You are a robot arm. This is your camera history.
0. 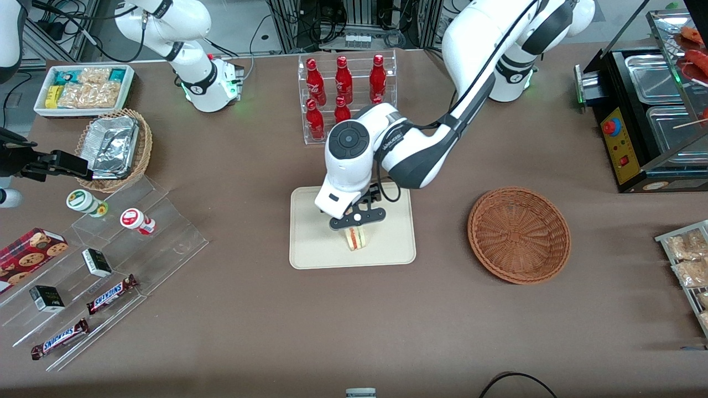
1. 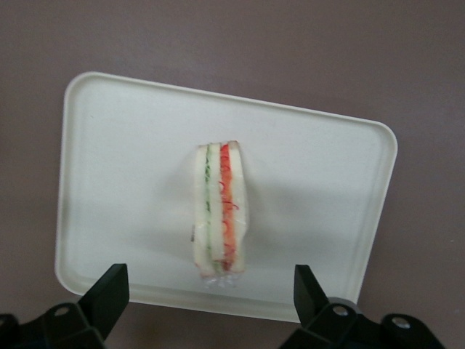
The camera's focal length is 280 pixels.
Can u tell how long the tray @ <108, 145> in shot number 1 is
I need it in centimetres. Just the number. 38.7
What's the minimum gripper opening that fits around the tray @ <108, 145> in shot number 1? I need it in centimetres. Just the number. 27.0
